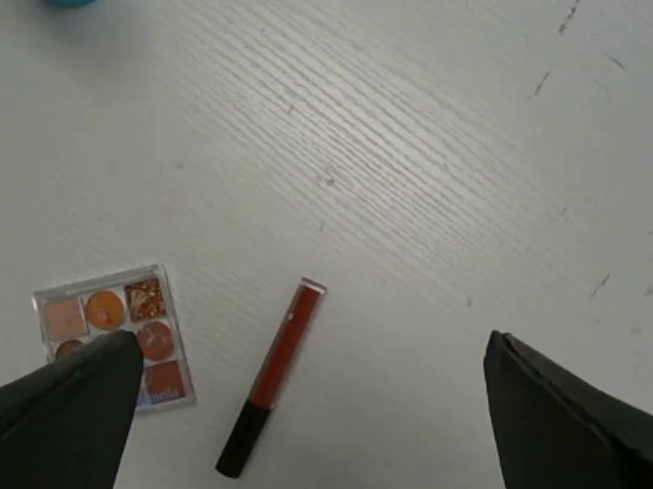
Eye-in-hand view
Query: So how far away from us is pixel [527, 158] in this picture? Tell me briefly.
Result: Roughly 32.2 centimeters.
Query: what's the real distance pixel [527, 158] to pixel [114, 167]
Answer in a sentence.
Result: My estimate is 20.6 centimeters.
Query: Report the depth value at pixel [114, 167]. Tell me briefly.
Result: Estimated at 33.0 centimeters.
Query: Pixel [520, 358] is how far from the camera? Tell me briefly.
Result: Around 12.6 centimeters.
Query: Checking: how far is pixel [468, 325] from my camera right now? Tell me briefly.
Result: Approximately 32.2 centimeters.
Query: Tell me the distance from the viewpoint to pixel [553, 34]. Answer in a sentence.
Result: I'd estimate 32.3 centimeters.
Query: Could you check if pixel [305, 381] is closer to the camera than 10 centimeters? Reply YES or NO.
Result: NO
